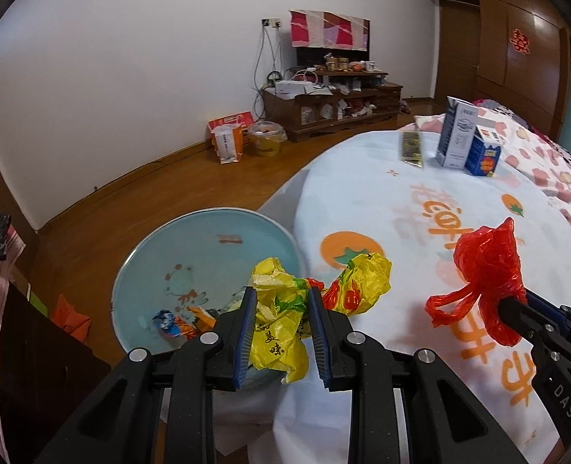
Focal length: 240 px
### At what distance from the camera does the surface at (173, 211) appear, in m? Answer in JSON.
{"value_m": 1.3}

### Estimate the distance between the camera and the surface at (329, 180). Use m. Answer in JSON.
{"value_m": 0.3}

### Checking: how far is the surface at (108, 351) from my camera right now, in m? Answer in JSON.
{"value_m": 0.7}

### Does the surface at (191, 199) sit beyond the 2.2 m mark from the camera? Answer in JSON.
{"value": false}

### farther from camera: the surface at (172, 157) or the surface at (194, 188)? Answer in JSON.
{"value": "surface at (172, 157)"}

